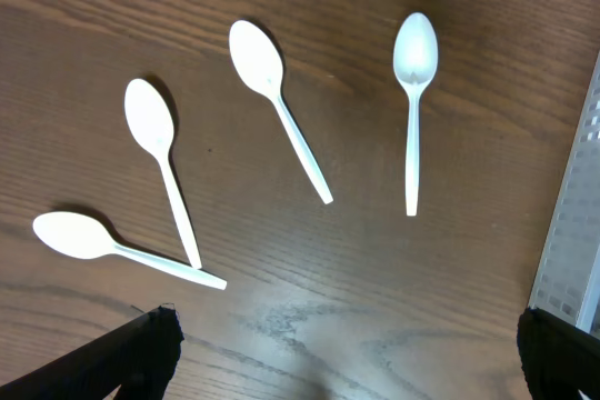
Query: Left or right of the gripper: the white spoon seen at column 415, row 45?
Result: right
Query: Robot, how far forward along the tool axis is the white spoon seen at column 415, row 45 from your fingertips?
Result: 25.7 cm
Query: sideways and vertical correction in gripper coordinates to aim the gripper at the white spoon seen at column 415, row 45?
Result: 5.8 cm to the right and 5.7 cm up
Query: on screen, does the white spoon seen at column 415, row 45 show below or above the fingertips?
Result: above
